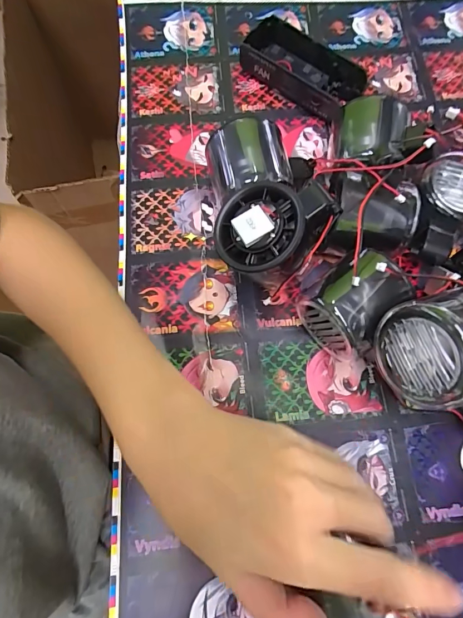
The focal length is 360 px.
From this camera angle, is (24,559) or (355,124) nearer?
(24,559)

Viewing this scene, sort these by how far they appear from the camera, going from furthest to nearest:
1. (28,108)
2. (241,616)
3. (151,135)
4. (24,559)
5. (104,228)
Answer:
(28,108), (104,228), (151,135), (24,559), (241,616)

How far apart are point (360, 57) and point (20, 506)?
45.8 centimetres

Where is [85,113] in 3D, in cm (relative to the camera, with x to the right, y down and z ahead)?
(-44.8, -59.9, 109.5)

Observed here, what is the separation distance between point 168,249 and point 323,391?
0.15 m

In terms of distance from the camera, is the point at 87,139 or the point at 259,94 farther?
the point at 87,139

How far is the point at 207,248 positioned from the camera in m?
0.28

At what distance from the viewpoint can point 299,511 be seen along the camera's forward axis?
0.15 m

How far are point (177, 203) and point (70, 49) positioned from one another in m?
0.97

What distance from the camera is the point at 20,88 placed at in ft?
3.36

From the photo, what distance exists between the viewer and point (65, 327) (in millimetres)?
223

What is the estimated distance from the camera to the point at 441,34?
340 mm

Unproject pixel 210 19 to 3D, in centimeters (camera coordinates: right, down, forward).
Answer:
(-2.0, -27.8, 34.3)

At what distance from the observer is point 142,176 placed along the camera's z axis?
0.30m

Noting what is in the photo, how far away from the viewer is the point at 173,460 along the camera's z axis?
0.16 m

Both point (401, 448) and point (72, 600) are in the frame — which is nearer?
point (401, 448)

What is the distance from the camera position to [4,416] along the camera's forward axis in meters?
0.21

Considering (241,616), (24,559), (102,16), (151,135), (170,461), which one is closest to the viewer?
(170,461)

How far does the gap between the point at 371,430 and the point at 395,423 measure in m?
0.02

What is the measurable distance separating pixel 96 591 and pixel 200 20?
568 millimetres

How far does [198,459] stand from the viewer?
6.37 inches

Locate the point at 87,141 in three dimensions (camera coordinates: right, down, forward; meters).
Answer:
(-0.471, -0.548, 1.169)
